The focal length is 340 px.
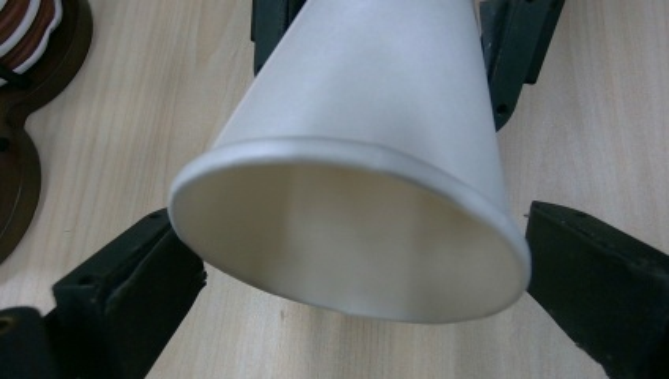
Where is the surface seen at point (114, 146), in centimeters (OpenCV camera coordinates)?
(-12.5, -2.5, 19.3)

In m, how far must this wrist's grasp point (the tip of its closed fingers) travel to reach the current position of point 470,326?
0.083

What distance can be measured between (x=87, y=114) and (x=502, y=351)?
252mm

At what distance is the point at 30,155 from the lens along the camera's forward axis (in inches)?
7.58

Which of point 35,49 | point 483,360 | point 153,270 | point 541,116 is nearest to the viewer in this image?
point 153,270

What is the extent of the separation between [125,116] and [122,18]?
0.069 m

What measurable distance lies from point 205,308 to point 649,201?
212mm

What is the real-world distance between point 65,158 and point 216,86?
9.7 cm

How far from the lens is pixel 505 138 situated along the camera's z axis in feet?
0.554

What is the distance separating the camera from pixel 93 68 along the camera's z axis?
207 mm

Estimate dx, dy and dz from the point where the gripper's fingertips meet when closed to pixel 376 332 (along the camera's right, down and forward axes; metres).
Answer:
(0.009, 0.057, 0.042)

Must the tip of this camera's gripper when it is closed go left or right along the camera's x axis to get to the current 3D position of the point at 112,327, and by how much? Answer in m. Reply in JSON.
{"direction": "left", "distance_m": 0.047}

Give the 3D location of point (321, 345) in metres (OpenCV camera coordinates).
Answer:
(-0.006, 0.071, 0.157)

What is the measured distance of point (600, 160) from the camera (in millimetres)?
161

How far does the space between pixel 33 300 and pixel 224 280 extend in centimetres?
10.4

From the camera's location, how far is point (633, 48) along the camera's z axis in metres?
0.171

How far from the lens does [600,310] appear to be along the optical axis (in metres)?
0.062

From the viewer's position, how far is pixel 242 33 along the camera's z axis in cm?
20.1

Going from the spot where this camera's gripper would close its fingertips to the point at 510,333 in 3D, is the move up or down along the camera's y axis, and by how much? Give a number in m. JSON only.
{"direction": "down", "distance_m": 0.055}

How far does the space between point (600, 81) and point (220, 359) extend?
0.230 m

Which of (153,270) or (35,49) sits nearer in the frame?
(153,270)

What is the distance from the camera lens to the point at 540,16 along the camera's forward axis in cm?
8.0

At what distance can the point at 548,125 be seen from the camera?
0.168 meters

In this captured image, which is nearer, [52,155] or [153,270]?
[153,270]

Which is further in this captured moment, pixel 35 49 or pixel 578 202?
pixel 35 49

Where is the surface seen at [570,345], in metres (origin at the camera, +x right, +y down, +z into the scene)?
(0.100, 0.066, 0.145)

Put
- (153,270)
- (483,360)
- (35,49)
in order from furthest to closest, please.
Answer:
(35,49) → (483,360) → (153,270)
